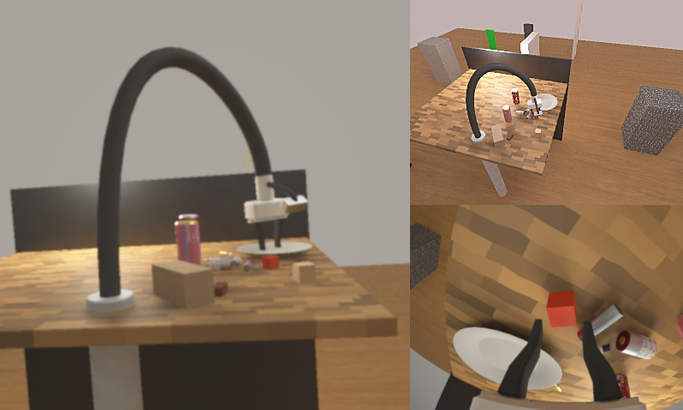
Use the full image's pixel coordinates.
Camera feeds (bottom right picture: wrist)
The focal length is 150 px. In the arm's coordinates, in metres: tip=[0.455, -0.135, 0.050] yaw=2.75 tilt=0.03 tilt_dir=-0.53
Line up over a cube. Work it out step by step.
Cube: at (562, 309)
Going straight down, the gripper lands at: (564, 313)
Gap right in the picture ≈ -0.002 m
Gap up in the picture ≈ 0.006 m
Picture right, in the arm's axes = (cos(yaw), sin(yaw)) = (cos(2.75), sin(2.75)) = (-0.924, 0.382)
Picture up, in the arm's axes = (-sin(yaw), cos(yaw)) = (-0.382, -0.924)
Move = gap right * picture right + gap up * picture up = -0.002 * (-0.924, 0.382) + 0.006 * (-0.382, -0.924) = (0.000, -0.006) m
Goal = tip + move = (0.455, -0.135) + (0.000, -0.006) = (0.455, -0.141) m
Length of the move = sqrt(0.000^2 + (-0.006)^2) = 0.006 m
Lined up before the move (within 0.02 m)? 0.006 < 0.02, so yes
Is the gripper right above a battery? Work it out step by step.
Battery: at (604, 320)
Going straight down, the gripper lands at: (564, 313)
Gap right in the picture ≈ 0.049 m
Gap up in the picture ≈ -0.019 m
Picture right, in the arm's axes = (cos(yaw), sin(yaw)) = (cos(2.75), sin(2.75)) = (-0.924, 0.382)
Picture up, in the arm's axes = (-sin(yaw), cos(yaw)) = (-0.382, -0.924)
Move = gap right * picture right + gap up * picture up = 0.049 * (-0.924, 0.382) + (-0.019) * (-0.382, -0.924) = (-0.038, 0.036) m
Goal = tip + move = (0.455, -0.135) + (-0.038, 0.036) = (0.417, -0.099) m
Length of the move = sqrt((-0.038)^2 + 0.036^2) = 0.052 m
Lined up (within 0.02 m)? 0.052 >= 0.02, so no
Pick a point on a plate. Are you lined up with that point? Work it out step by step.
Plate: at (500, 354)
Going straight down, the gripper lands at: (564, 313)
Gap right in the picture ≈ -0.117 m
Gap up in the picture ≈ -0.138 m
Picture right, in the arm's axes = (cos(yaw), sin(yaw)) = (cos(2.75), sin(2.75)) = (-0.924, 0.382)
Picture up, in the arm's axes = (-sin(yaw), cos(yaw)) = (-0.382, -0.924)
Move = gap right * picture right + gap up * picture up = -0.117 * (-0.924, 0.382) + (-0.138) * (-0.382, -0.924) = (0.161, 0.083) m
Goal = tip + move = (0.455, -0.135) + (0.161, 0.083) = (0.616, -0.052) m
Length of the move = sqrt(0.161^2 + 0.083^2) = 0.181 m
Lined up (within 0.02 m)? 0.181 >= 0.02, so no
